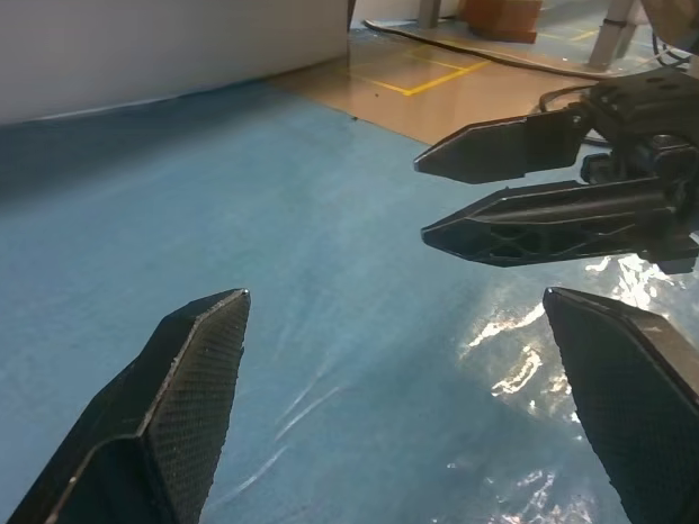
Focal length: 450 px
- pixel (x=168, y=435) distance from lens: 6.4 centimeters.
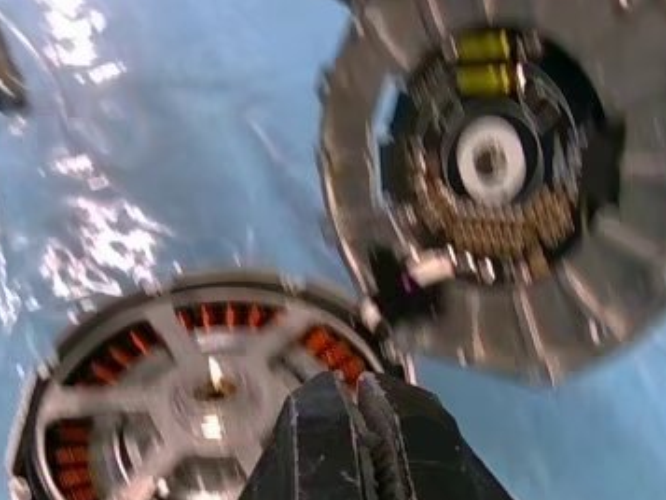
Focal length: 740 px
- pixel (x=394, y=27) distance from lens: 15.9 centimeters.
